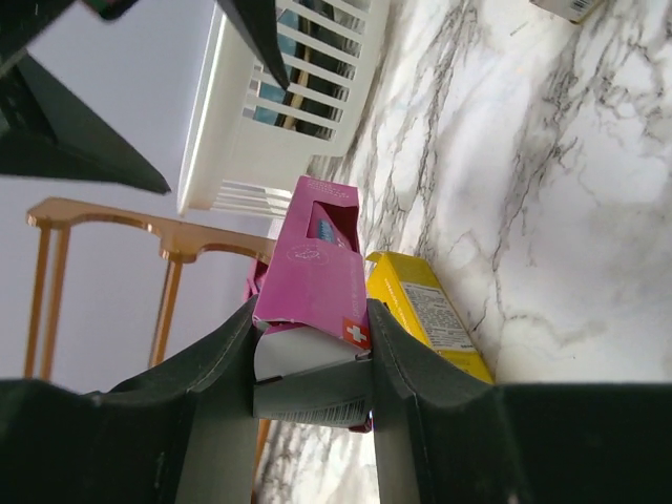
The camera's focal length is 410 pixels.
depth from camera for pixel (91, 150)

160 mm

Tell me how far into the scene pixel (143, 187) sits, measured from the camera.

187 mm

At what distance from the camera does pixel (609, 245) appear?

181 mm

Out of pixel (434, 263) and pixel (80, 162), which one is the farther away?

pixel (434, 263)

